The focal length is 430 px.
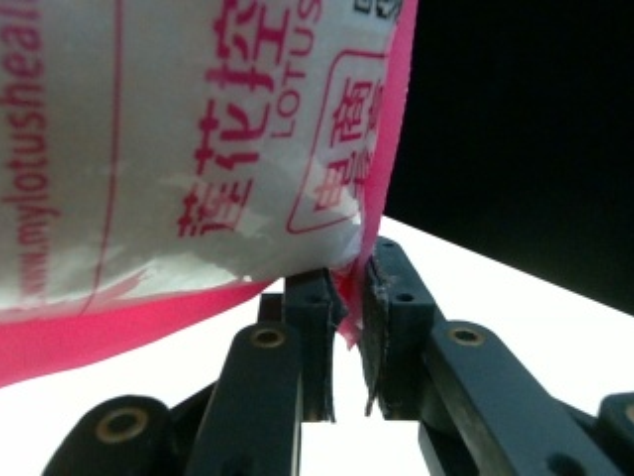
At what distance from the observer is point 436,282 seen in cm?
28.8

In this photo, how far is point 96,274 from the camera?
0.068m

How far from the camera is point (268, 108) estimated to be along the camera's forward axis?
6.3 centimetres

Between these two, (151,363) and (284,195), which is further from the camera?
(151,363)

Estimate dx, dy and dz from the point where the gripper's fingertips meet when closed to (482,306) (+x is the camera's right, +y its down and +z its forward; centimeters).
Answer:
(9.7, 3.5, 15.7)

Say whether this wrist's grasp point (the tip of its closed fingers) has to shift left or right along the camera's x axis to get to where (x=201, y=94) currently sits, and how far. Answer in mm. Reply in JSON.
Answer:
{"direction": "left", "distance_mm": 22}

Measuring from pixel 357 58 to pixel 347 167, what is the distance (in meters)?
0.020

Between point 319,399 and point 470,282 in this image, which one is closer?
point 319,399

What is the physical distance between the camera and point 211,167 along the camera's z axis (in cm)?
6.5

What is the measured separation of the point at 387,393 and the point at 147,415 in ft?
0.143

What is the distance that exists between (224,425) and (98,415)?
0.058 ft

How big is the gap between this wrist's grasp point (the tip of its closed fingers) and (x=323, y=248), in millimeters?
26

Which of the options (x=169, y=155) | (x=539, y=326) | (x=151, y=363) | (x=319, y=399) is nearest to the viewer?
(x=169, y=155)

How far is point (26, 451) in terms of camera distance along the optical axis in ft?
0.476

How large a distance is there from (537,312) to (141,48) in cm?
28.2

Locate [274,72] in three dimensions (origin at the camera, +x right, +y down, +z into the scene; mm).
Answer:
(-6, -23, 60)

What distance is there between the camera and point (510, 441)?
0.050 metres

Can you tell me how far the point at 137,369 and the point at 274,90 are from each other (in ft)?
0.533

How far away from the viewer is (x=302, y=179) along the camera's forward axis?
0.246 ft

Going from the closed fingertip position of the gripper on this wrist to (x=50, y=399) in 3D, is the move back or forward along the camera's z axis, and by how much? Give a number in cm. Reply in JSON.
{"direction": "forward", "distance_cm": 5.1}

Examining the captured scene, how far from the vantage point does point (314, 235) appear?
8.5cm

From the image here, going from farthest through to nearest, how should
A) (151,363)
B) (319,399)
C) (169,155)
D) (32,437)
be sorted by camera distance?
(151,363) → (32,437) → (319,399) → (169,155)

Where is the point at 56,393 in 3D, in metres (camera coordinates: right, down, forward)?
(-0.104, 0.062, 0.168)

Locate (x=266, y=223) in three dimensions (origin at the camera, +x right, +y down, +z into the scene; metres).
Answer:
(-0.009, -0.003, 0.077)

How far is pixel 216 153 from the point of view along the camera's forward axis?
2.51 inches
